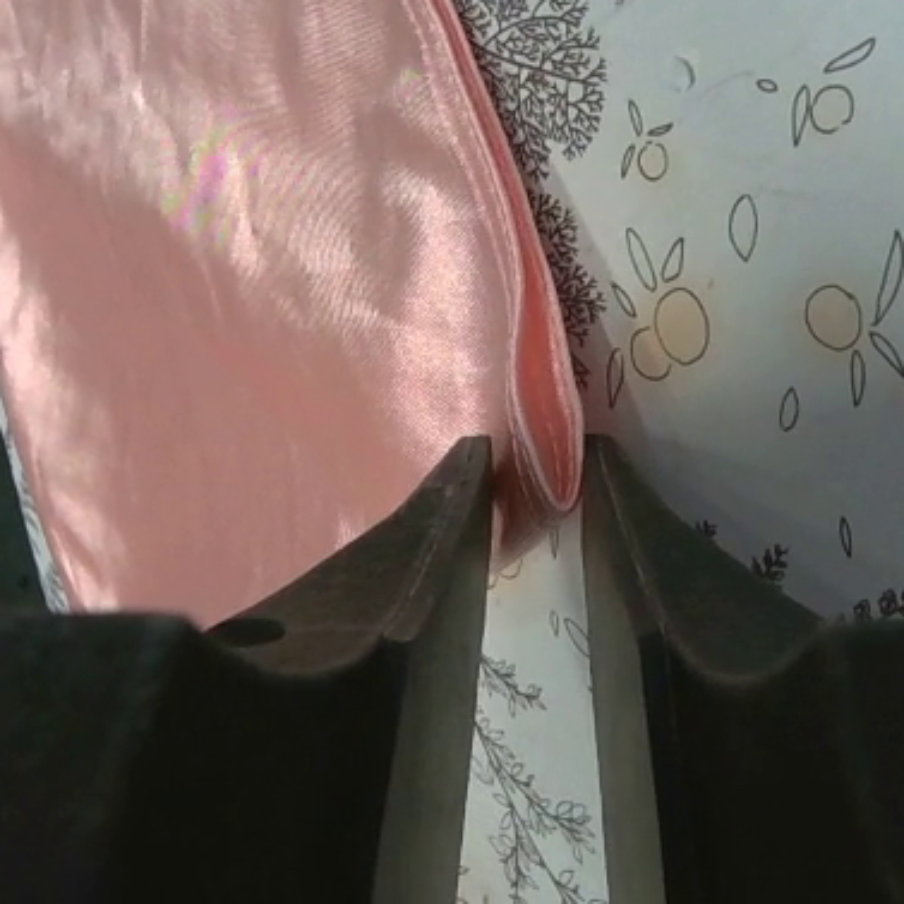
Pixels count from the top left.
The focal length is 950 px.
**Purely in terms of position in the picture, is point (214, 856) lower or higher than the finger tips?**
Lower.

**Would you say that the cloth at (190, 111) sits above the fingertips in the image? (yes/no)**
Yes.

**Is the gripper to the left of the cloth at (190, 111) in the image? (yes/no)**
No.

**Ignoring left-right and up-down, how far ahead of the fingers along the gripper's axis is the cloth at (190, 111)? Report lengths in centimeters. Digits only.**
9.9

